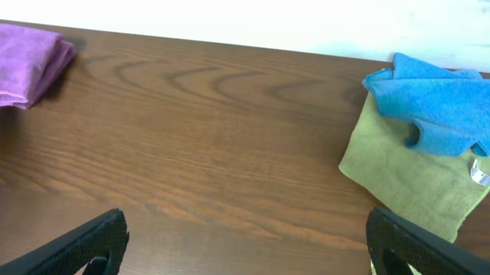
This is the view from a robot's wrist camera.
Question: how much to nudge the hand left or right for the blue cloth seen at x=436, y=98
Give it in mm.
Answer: Right by 304 millimeters.

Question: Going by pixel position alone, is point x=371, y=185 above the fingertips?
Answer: Yes.

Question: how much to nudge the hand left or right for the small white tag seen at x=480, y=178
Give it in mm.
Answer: Right by 350 millimeters.

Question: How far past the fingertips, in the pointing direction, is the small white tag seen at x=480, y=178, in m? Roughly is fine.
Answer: 0.24 meters.

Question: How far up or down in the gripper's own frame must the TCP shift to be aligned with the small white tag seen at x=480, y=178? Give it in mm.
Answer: Down by 137 millimeters.

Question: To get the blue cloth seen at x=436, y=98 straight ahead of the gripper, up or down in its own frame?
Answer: Down.

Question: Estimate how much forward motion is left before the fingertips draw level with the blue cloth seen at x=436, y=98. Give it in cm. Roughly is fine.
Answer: 31 centimeters.

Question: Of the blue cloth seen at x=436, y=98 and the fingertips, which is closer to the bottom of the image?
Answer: The fingertips.

